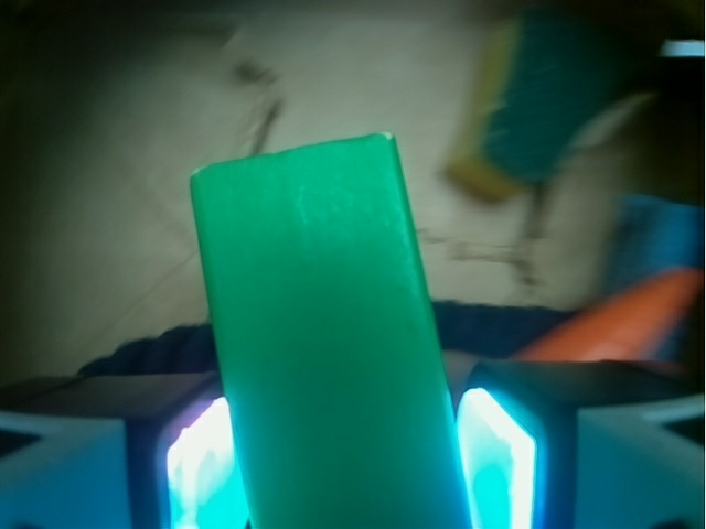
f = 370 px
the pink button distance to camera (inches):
not in view
blurred dark green sponge in view:
yes
3D distance between the point at column 335, row 128 and the point at column 458, row 81 (inches):
2
